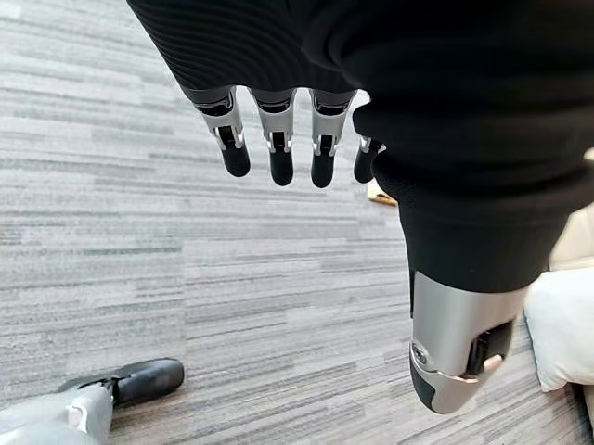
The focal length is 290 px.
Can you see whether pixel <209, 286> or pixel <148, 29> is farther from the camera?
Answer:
pixel <209, 286>
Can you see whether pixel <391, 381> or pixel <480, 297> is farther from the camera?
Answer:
pixel <391, 381>
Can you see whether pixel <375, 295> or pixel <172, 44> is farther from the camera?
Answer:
pixel <375, 295>
